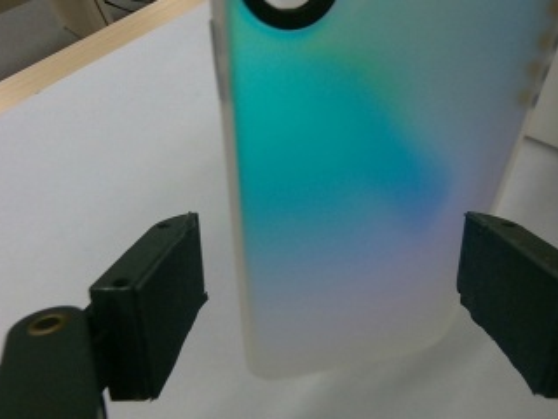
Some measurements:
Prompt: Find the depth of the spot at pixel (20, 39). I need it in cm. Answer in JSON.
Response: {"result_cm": 179.8}

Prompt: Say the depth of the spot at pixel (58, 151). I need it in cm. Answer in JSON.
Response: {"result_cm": 28.3}

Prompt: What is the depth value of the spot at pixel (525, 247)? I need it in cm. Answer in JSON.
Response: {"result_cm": 7.2}

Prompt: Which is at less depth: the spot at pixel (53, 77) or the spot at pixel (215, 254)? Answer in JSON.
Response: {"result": "spot at pixel (215, 254)"}

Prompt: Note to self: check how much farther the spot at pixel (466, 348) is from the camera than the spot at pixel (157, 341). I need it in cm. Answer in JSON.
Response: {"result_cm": 9.2}

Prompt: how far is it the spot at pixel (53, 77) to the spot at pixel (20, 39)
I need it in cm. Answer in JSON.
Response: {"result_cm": 187.8}

